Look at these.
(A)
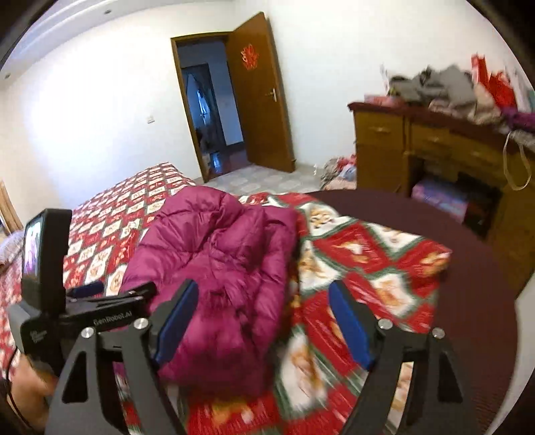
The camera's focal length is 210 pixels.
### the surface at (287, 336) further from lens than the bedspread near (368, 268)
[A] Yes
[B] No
B

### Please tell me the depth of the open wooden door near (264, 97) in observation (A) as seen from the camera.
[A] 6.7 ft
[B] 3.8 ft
A

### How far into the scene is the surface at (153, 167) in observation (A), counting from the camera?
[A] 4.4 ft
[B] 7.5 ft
A

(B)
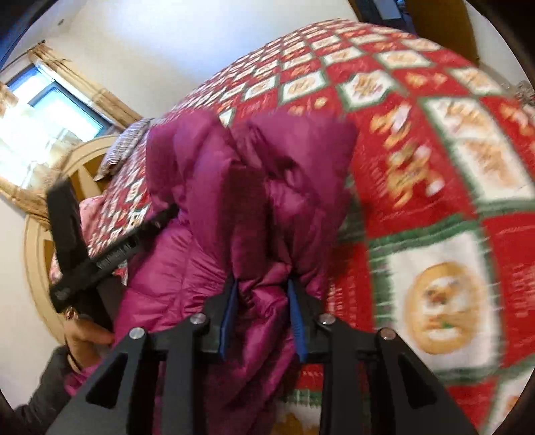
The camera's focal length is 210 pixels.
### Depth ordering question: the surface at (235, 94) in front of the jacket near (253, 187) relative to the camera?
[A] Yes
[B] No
B

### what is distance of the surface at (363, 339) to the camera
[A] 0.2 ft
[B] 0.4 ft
A

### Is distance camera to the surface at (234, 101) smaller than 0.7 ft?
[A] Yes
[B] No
B

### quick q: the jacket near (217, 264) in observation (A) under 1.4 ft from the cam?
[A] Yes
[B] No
A

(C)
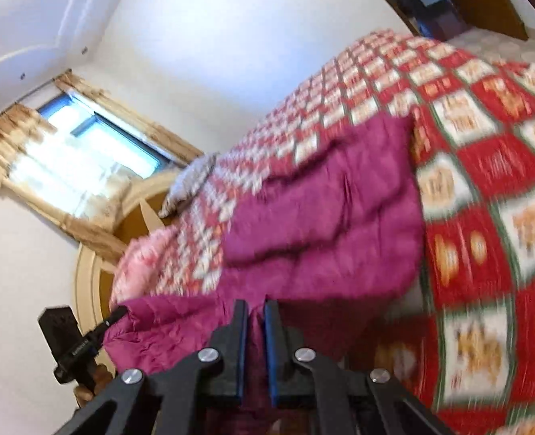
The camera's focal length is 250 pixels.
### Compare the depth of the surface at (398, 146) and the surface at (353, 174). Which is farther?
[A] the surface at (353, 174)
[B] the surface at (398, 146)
A

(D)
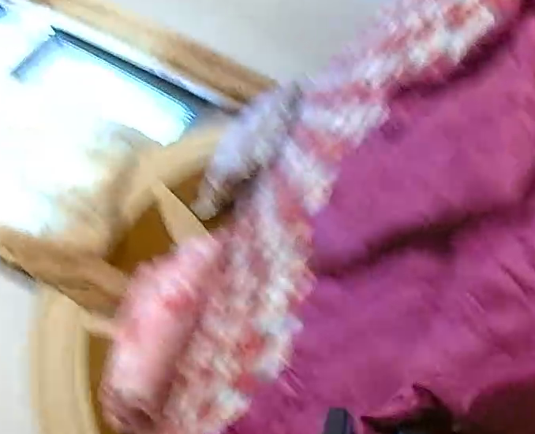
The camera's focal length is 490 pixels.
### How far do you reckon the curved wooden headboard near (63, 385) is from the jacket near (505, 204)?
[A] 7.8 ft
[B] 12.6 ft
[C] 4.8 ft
C

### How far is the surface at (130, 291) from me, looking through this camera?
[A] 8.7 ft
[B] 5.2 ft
B

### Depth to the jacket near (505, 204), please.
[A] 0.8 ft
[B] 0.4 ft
A

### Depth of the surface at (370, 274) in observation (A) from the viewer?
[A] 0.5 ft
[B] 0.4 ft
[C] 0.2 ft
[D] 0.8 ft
D

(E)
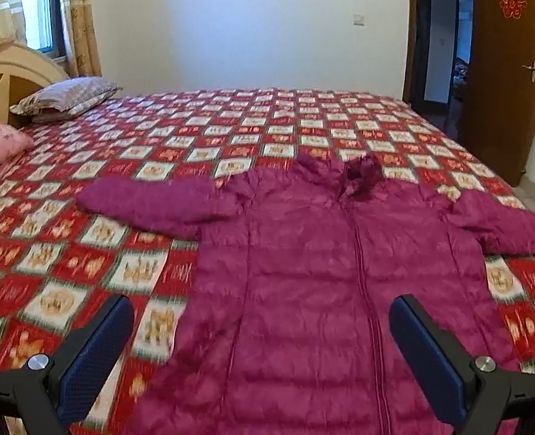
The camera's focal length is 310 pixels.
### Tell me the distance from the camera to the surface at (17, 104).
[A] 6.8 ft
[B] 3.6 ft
B

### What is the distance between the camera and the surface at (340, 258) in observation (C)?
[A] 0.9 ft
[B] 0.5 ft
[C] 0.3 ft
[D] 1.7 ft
A

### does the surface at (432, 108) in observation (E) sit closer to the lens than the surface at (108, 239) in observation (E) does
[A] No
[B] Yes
A

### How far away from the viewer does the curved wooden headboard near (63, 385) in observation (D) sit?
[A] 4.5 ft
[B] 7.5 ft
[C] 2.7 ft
A

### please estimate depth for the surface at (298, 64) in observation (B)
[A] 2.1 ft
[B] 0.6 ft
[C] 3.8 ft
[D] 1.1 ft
D

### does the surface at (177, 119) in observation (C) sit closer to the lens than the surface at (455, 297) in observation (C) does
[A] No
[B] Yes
A

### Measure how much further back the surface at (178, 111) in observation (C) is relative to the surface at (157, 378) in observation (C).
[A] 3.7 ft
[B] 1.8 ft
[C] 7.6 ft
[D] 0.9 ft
C

